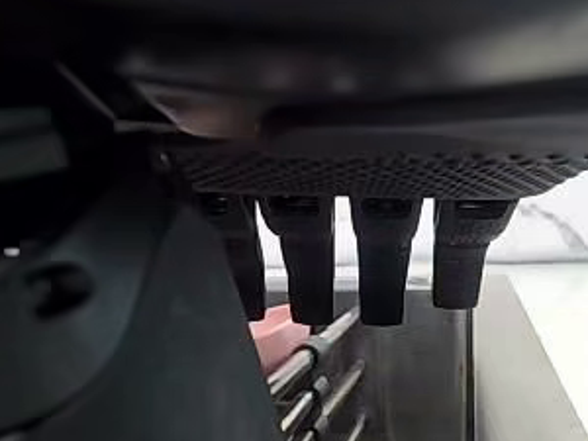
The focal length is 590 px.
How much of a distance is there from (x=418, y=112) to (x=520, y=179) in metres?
0.031

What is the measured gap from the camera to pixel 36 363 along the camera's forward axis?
5.8cm

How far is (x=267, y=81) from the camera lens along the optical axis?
0.060m

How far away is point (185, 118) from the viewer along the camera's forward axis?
2.56 inches

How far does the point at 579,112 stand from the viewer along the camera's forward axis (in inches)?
2.45

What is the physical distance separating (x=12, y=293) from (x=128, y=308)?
1.0cm

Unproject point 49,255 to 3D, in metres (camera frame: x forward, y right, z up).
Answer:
(0.058, -0.022, -0.003)

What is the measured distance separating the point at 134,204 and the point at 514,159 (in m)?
0.048

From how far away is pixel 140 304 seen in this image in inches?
2.48

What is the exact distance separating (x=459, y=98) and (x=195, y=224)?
0.032m

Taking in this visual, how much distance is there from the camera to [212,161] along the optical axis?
3.07 inches

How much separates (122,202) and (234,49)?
0.75 inches

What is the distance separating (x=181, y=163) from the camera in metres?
0.073

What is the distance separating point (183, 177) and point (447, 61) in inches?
1.27

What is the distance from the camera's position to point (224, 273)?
0.240 ft

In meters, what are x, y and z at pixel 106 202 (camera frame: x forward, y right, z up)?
(0.061, -0.018, 0.002)

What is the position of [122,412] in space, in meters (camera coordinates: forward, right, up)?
(0.062, -0.017, -0.020)

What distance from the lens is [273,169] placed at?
0.082 metres
